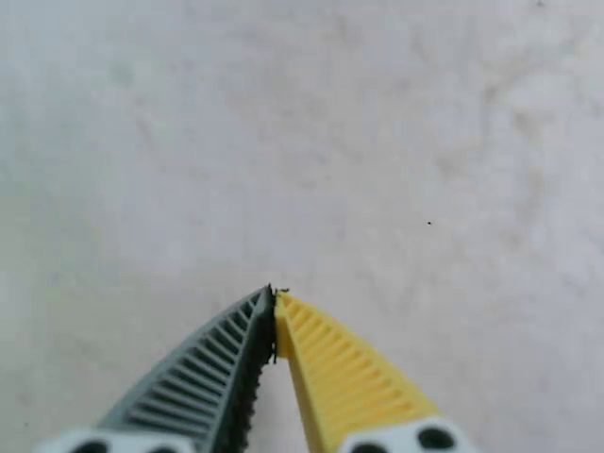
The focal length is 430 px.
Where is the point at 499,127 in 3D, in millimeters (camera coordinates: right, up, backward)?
(68, 35, -149)

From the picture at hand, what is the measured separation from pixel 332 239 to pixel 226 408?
0.073 metres

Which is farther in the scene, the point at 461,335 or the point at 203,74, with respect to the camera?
the point at 203,74

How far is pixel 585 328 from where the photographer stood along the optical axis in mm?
134

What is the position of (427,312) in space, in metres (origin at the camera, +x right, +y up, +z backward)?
(0.040, -0.027, -0.138)

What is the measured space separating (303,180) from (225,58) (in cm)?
5.7

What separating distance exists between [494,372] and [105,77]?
0.172 meters

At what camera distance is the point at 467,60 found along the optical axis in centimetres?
15.4

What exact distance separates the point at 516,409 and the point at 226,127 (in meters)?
0.133

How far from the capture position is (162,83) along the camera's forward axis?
0.161m

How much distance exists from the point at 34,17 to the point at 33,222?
85 millimetres

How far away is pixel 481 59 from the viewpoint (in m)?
0.154

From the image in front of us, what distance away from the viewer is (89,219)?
15.2 centimetres

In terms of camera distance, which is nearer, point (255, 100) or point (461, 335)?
point (461, 335)

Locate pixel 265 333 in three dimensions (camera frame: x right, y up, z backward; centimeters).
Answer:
(-1.0, -2.9, -11.6)

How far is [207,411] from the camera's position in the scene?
84 mm

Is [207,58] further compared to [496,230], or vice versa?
[207,58]

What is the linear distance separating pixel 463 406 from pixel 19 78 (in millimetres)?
199

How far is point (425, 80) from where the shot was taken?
0.154 metres

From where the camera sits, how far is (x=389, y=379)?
9.2cm

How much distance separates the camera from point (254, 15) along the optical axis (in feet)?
0.539
